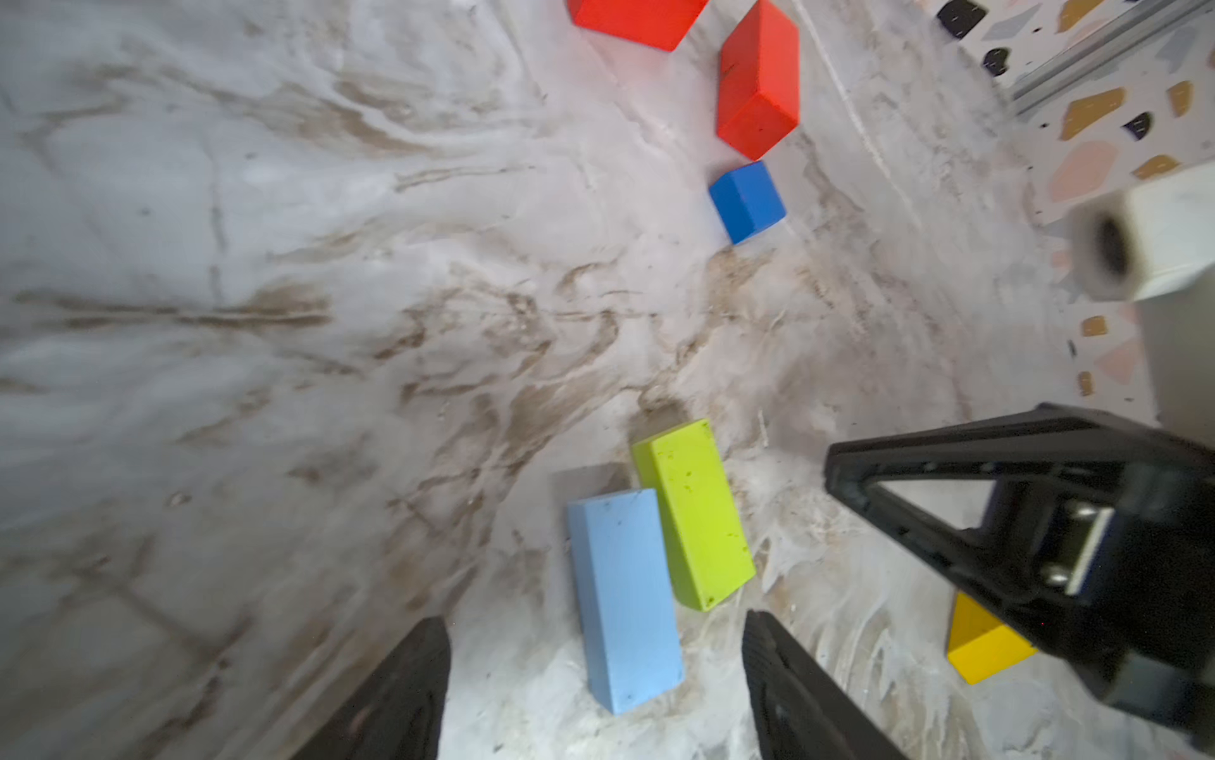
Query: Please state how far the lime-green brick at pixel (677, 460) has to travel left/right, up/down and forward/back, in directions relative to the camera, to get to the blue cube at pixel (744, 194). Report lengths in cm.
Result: 4.1cm right, 11.3cm up, 4.7cm forward
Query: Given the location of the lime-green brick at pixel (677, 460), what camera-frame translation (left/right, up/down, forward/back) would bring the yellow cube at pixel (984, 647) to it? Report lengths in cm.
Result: 18.9cm left, 10.9cm up, 8.3cm back
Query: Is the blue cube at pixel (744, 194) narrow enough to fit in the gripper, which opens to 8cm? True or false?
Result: true
